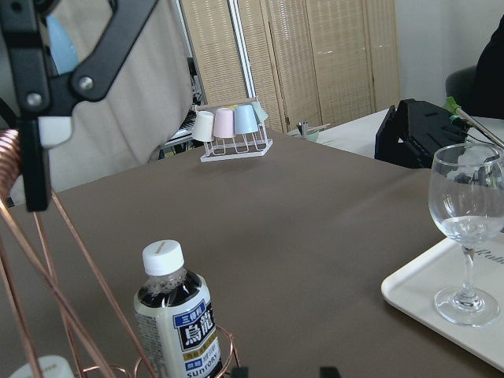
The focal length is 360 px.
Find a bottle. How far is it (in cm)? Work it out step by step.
Position in the image: (174, 314)
Edges: (136, 318), (210, 304)
Size in the image = √((210 - 136)² + (318 - 304)²) = 75 px
Actual size ≈ 5.9 cm
Depth = focal length · actual size / size in the image = 360 · 5.9 / 75 = 28.3 cm
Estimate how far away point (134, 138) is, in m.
1.85
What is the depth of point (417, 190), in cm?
73.0
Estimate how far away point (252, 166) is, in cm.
108.0
